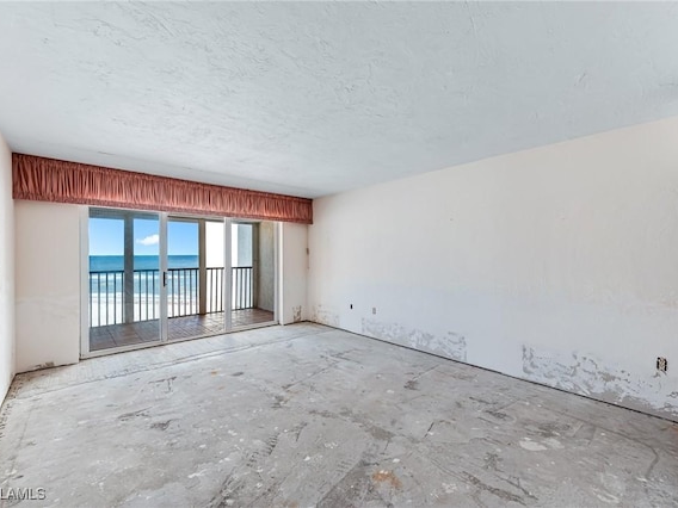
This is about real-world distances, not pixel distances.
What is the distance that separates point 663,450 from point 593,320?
3.58 feet

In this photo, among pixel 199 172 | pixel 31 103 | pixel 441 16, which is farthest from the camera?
pixel 199 172

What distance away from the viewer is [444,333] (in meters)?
4.15

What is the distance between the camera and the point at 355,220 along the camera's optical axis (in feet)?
17.8

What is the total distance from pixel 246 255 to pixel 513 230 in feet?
17.2

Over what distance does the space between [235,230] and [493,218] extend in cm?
461

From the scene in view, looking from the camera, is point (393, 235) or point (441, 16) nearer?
point (441, 16)

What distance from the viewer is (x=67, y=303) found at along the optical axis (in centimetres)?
389

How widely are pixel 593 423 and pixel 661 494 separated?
2.52ft

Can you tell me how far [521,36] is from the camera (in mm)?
1639

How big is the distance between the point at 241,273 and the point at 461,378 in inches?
193

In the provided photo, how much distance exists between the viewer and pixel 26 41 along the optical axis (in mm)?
1692

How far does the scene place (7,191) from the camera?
129 inches

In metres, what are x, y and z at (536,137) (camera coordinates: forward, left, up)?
(3.03, -1.85, 1.09)

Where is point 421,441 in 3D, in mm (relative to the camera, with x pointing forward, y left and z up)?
(2265, -578, -1305)

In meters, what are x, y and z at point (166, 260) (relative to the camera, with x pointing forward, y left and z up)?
(4.80, 2.50, -0.09)

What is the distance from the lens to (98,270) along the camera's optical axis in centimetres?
464

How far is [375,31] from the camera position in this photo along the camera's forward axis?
5.31 feet

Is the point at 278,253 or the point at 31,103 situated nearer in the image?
the point at 31,103

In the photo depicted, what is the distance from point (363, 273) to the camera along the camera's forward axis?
528 cm

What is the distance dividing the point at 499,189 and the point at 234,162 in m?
3.04

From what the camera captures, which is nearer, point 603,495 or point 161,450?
point 603,495

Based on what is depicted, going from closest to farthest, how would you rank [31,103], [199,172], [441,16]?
[441,16] → [31,103] → [199,172]
